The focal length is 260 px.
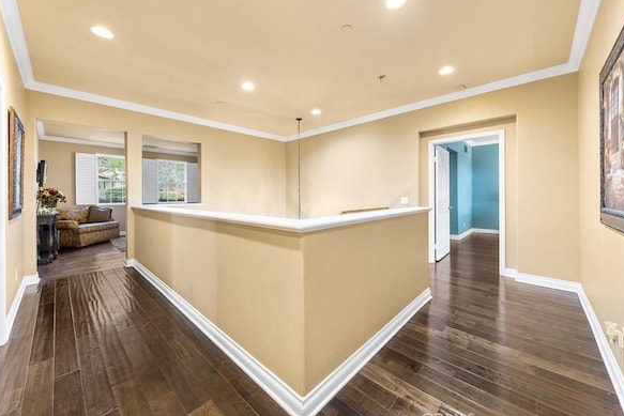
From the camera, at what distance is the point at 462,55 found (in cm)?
277

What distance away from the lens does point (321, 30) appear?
2.36m

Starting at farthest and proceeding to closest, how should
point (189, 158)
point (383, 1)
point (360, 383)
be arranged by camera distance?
point (189, 158)
point (383, 1)
point (360, 383)

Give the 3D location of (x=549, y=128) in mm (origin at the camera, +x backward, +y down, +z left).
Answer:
(-3184, -971, -2906)

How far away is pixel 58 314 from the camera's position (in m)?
2.62

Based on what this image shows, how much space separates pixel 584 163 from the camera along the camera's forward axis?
270 cm

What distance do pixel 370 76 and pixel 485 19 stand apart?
1.33 meters

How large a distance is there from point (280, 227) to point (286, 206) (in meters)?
5.55

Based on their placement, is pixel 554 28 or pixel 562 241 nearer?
pixel 554 28

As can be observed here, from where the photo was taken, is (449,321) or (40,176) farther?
(40,176)

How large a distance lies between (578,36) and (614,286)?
229cm

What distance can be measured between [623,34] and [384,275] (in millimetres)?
2050

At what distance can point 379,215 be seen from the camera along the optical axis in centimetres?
198

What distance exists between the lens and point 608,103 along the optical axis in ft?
5.97

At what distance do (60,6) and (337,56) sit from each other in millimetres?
2418

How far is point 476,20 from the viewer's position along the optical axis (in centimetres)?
222

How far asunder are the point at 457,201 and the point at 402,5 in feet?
18.5

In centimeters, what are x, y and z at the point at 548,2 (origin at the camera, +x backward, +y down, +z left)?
(-202, -162, -186)

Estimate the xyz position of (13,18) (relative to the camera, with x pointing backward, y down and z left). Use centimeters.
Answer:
(-217, -159, 251)

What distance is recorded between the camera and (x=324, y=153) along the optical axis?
5.93m

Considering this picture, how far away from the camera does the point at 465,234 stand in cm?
708

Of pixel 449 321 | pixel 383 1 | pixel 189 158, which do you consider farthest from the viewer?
pixel 189 158

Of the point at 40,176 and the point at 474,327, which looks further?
the point at 40,176
